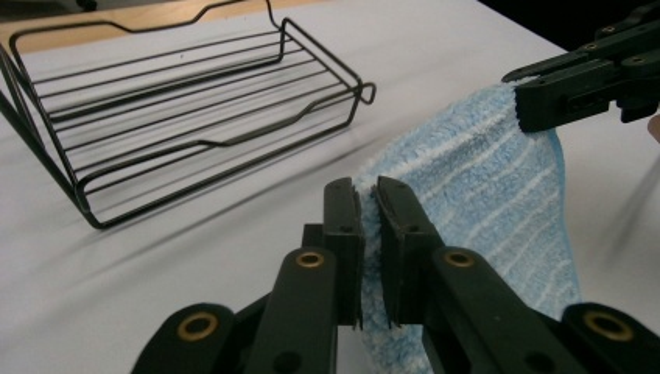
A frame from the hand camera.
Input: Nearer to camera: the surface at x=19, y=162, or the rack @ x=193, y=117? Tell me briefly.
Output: The surface at x=19, y=162, by the look of it.
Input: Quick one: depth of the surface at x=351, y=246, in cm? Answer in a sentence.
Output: The surface at x=351, y=246 sits about 7.6 cm away.
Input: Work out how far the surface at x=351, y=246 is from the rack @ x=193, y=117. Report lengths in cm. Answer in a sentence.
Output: The distance is about 23.1 cm.
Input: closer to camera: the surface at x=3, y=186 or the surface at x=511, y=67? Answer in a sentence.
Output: The closer one is the surface at x=3, y=186.
